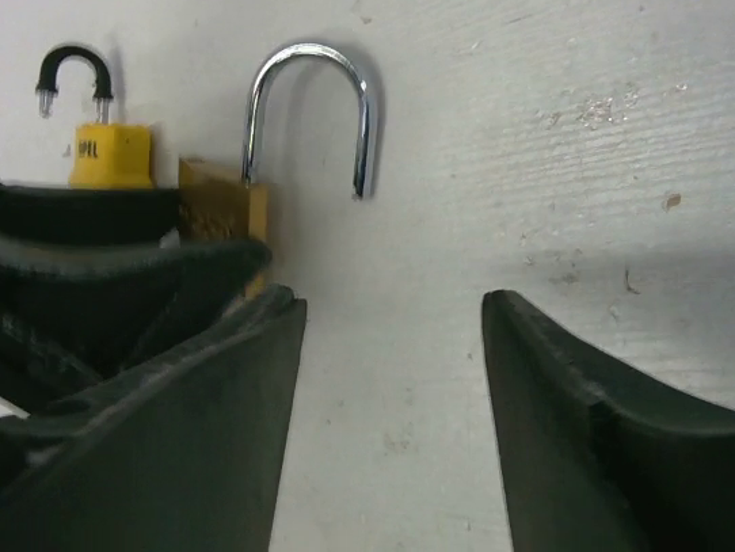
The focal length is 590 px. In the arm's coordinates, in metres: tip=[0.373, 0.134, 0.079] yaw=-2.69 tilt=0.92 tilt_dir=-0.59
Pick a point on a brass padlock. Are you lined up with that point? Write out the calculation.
Brass padlock: at (221, 191)
Going straight down, the gripper lands at: (506, 257)
Gap right in the picture ≈ -0.120 m
Gap up in the picture ≈ 0.021 m
Picture right, in the arm's axes = (cos(yaw), sin(yaw)) = (cos(-2.69), sin(-2.69)) = (-0.900, -0.436)
Picture up, in the arm's axes = (-sin(yaw), cos(yaw)) = (0.436, -0.900)
Move = gap right × picture right + gap up × picture up = -0.120 × (-0.900, -0.436) + 0.021 × (0.436, -0.900) = (0.117, 0.033) m
Target = tip + move = (0.373, 0.134) + (0.117, 0.033) = (0.490, 0.167) m
Length of the move = √(0.117² + 0.033²) = 0.122 m
Lined up (within 0.02 m)? 0.122 ≥ 0.02, so no
